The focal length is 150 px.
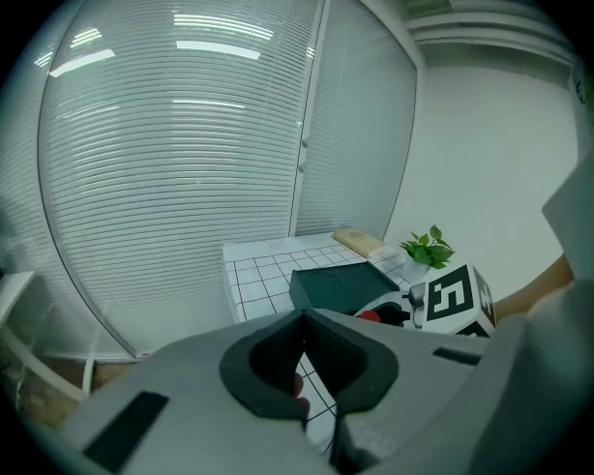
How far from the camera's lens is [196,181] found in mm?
443

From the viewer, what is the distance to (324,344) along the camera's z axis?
7.1 cm

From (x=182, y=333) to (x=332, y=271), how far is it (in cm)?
93.4

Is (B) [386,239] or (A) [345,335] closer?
(A) [345,335]

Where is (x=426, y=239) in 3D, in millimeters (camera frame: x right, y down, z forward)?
(496, 6, 451)

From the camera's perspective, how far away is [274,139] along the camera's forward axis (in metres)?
0.518

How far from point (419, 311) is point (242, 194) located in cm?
61.2

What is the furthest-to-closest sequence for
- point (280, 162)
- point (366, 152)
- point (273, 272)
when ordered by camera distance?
point (366, 152) → point (280, 162) → point (273, 272)

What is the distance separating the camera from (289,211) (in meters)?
0.689

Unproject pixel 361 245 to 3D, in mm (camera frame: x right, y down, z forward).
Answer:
(296, 35, 637)

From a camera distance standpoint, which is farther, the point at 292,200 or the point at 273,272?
the point at 292,200

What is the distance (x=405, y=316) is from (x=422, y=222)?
135.2 centimetres

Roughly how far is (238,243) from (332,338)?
58.8 centimetres

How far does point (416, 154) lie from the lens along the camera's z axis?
3.224ft

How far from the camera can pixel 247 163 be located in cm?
50.8

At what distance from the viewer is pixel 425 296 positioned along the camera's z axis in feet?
0.429

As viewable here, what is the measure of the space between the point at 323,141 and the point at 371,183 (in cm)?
51.0

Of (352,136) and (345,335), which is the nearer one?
(345,335)

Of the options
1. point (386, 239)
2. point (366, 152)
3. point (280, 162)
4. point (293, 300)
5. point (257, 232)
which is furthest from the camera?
point (386, 239)

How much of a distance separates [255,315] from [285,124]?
26.46 inches

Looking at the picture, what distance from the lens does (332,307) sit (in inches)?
10.39

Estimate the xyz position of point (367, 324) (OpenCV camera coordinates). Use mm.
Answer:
(39, 48, 69)

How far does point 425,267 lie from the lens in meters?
0.402
